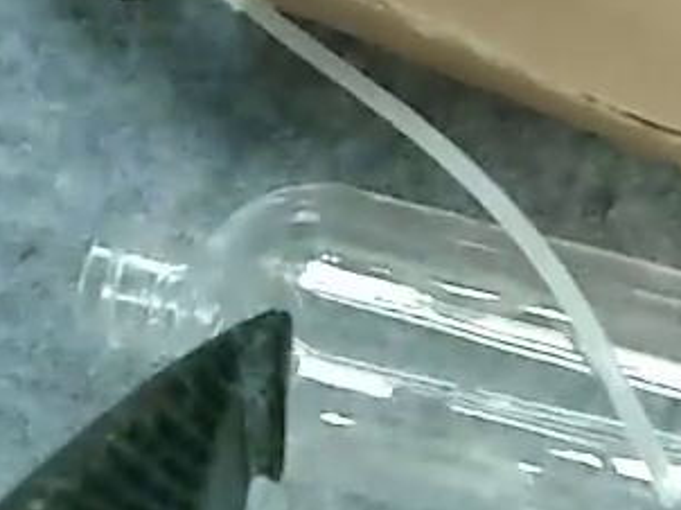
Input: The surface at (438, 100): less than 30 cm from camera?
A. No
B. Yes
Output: B
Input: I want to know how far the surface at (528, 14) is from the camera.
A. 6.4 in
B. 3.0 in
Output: A
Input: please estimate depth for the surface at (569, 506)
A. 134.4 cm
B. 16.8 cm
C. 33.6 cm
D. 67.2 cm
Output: B
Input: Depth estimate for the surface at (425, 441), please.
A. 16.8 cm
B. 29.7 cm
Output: A
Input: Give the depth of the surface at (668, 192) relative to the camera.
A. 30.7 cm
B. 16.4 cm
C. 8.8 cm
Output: B
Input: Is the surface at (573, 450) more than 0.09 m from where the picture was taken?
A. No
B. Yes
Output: B
